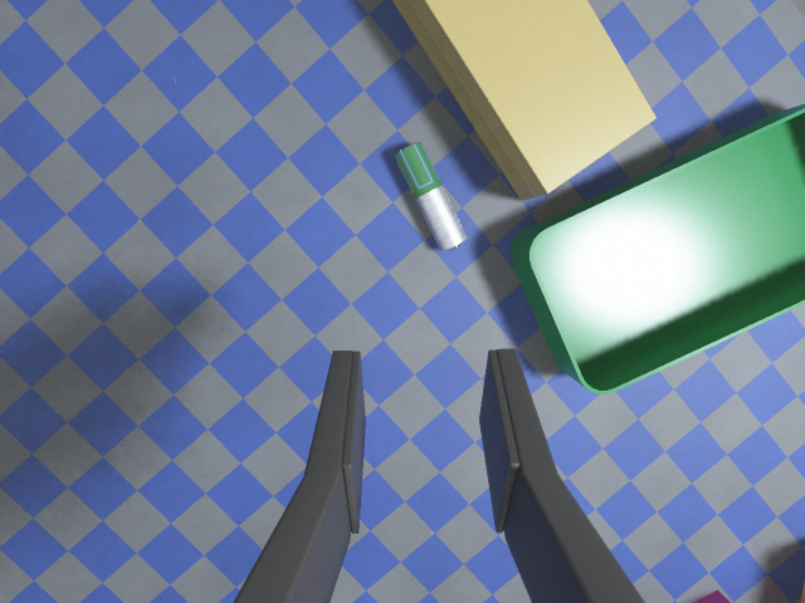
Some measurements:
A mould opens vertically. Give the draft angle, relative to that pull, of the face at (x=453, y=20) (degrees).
90°
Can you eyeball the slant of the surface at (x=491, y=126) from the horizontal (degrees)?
90°
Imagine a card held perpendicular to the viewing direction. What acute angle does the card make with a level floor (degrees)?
8°
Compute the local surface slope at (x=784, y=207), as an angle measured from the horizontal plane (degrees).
0°
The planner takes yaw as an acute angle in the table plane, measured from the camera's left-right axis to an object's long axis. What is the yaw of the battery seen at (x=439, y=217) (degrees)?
63°
